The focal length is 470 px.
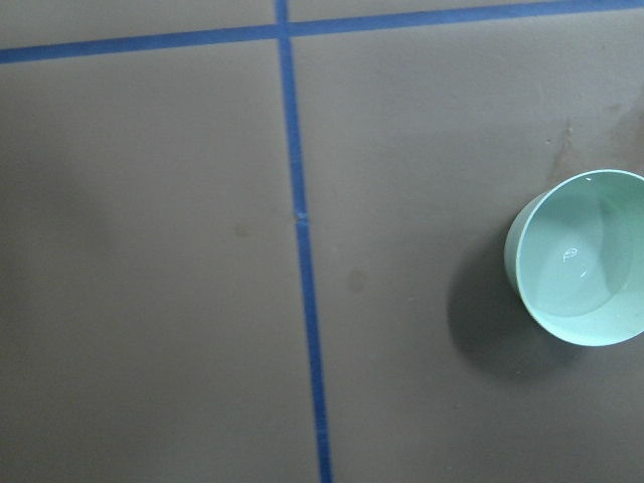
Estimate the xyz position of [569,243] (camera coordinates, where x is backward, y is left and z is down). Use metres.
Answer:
(-0.349, -0.184, -0.001)

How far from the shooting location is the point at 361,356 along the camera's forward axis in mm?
353

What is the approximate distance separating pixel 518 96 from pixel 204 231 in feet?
0.816

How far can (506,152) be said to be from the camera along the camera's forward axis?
0.344 metres

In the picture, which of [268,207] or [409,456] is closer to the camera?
[268,207]

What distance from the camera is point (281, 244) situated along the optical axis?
0.342 meters

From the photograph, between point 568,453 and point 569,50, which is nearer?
point 569,50

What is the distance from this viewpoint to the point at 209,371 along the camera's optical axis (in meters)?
0.348

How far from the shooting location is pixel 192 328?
344 mm

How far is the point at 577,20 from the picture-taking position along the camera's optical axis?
338 millimetres

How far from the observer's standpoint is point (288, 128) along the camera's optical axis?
1.098ft

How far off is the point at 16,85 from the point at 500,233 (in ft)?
1.183

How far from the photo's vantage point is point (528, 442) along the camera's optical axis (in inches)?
14.44

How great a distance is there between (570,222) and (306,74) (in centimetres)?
22.2

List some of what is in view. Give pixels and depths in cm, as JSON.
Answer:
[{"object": "green bowl", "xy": [579, 257], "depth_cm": 35.0}]

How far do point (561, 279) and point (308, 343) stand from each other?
0.643 feet

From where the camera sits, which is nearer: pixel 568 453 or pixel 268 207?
pixel 268 207

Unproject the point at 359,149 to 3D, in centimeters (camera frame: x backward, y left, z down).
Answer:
(-33.9, -2.7, -6.9)
